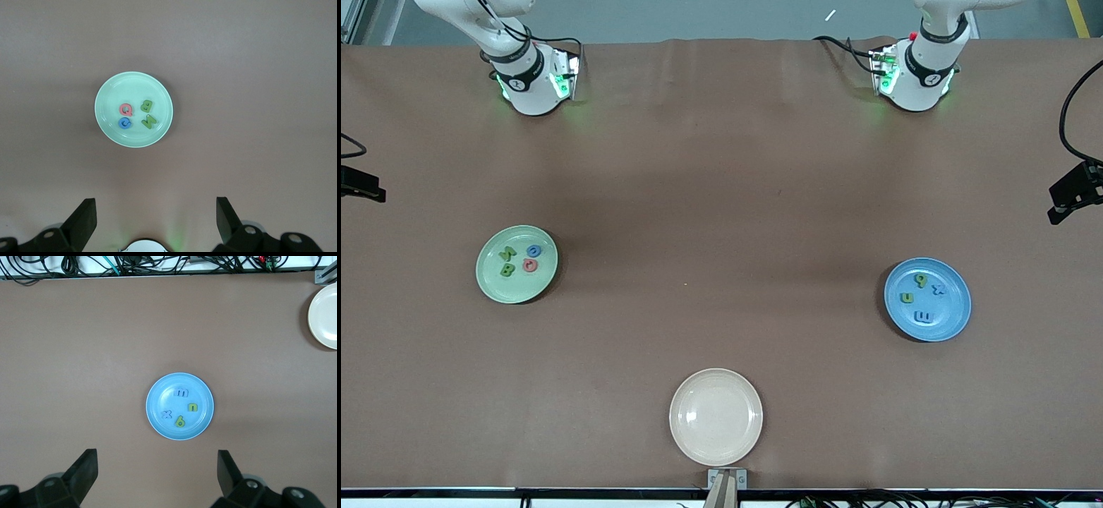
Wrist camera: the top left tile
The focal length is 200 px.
In the gripper frame, where vertically is the mint plate seen at x=116, y=89 compared with the gripper's line of pointing? In m, please. Round it.
Answer: Up by 0.11 meters.
Estimate the distance between the camera and the mint plate seen at x=116, y=89. In m, please. Round it.
Answer: 0.52 meters.
How does the arm need to move the fingertips, in the gripper frame, to reach the blue letter seen at x=125, y=123? In m, please. Round it.
Answer: Left by 0.10 meters, then up by 0.02 meters, then forward by 0.39 meters.
Say whether the arm needs to shift left or right to align with the mint plate seen at x=116, y=89.
Answer: Left.
